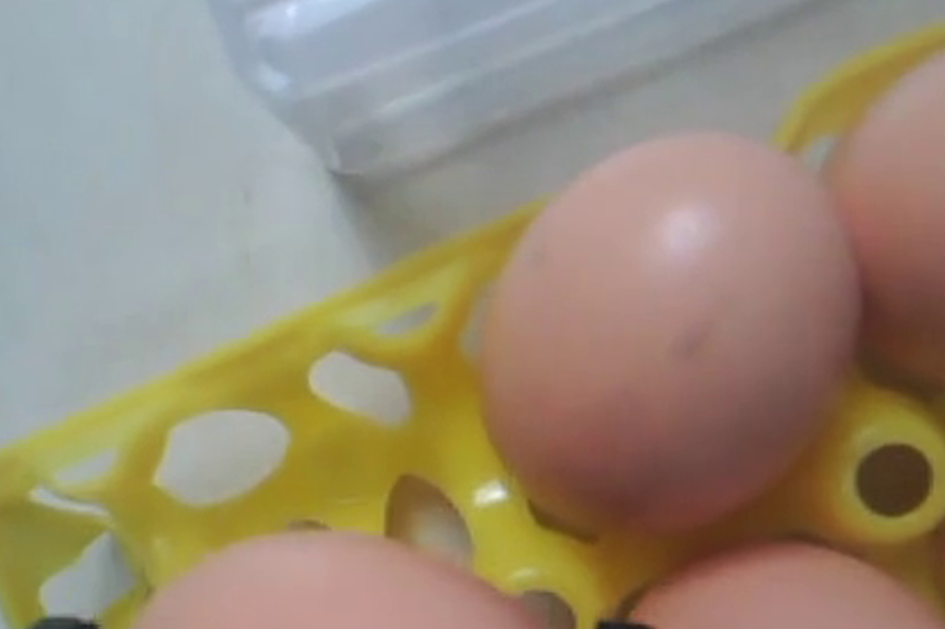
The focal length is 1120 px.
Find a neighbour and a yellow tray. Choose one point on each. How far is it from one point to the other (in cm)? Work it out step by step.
Neighbour: pixel (671, 332), depth ≈ 12.1 cm
Yellow tray: pixel (19, 506), depth ≈ 17.7 cm
Offset in the image plane ≈ 9.0 cm
Depth offset = 17.7 − 12.1 = 5.6 cm
Distance = √(offset in the image plane² + depth offset²) = √(9.0² + 5.6²) = 10.6 cm
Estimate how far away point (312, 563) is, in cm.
11.0
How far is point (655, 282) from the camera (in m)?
0.122
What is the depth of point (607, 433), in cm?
12.6
